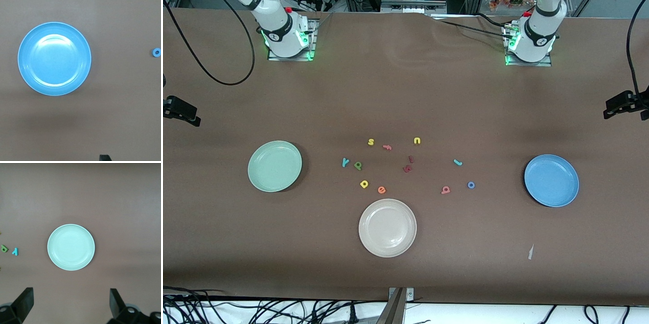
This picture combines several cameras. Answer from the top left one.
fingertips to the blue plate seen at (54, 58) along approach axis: 37.4 cm
